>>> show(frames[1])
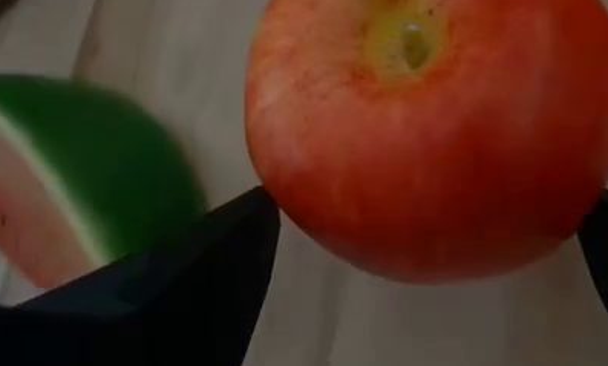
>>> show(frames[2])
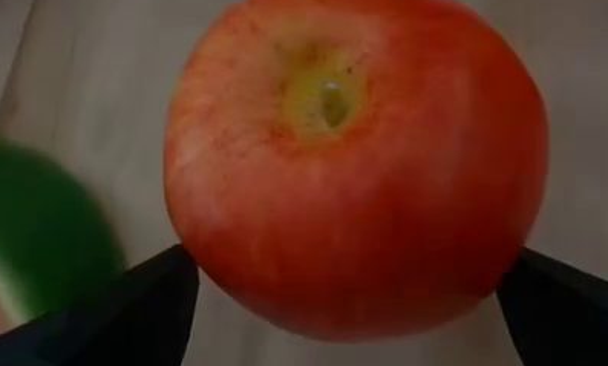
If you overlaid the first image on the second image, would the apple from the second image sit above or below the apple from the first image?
below
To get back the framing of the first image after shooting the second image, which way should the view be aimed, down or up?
down
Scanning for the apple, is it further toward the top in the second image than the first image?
no
